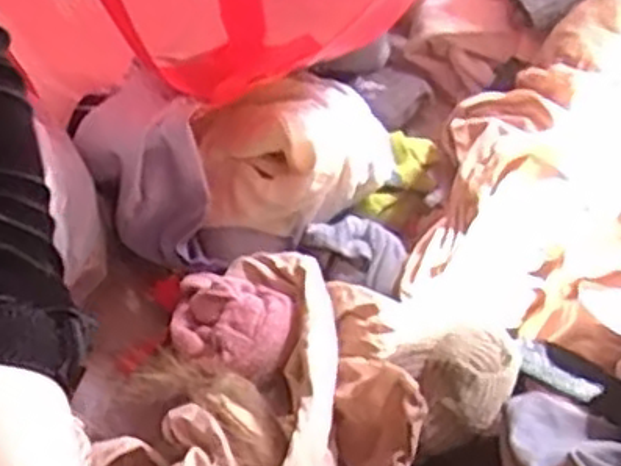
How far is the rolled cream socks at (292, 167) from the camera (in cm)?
54.4
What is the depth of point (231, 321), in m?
0.459
